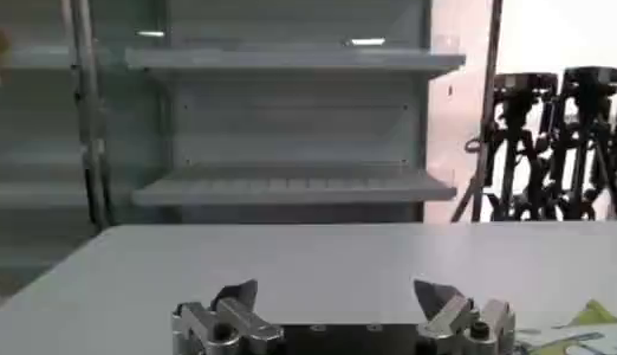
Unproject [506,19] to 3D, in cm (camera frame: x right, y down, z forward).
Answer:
(81.2, -64.6, 159.9)

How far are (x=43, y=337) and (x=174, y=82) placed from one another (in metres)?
1.168

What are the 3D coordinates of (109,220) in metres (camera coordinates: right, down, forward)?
(-0.501, 0.109, 0.983)

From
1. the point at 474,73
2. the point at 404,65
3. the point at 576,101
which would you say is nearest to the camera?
the point at 404,65

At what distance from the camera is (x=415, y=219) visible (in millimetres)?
1451

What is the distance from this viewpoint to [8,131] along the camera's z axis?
1370mm

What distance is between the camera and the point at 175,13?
1.360 m

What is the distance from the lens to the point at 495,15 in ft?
3.066

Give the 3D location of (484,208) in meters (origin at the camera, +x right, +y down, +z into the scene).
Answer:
(0.629, 0.113, 1.379)

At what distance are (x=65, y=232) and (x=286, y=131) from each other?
878 millimetres

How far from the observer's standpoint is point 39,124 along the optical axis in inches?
53.85

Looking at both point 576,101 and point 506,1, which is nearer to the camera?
point 576,101

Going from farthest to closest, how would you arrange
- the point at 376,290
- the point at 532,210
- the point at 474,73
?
the point at 474,73 > the point at 532,210 > the point at 376,290

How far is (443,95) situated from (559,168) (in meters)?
0.476

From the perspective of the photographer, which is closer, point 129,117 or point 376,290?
point 376,290

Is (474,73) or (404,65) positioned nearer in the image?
(404,65)

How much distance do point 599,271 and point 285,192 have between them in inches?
30.08

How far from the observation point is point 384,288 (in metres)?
0.411

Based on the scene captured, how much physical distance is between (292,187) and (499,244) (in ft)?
2.241

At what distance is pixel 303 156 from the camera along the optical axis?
142.7cm

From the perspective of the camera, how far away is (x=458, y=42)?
5.152 ft

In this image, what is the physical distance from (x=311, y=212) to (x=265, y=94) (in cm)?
45.0

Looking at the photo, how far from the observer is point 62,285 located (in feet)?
1.367
